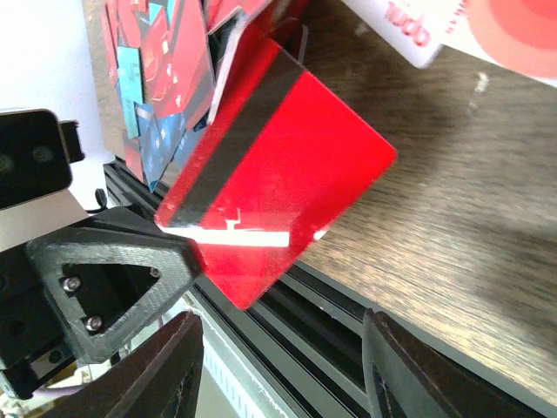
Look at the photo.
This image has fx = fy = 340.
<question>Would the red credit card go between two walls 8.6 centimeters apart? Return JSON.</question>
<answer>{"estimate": true}</answer>
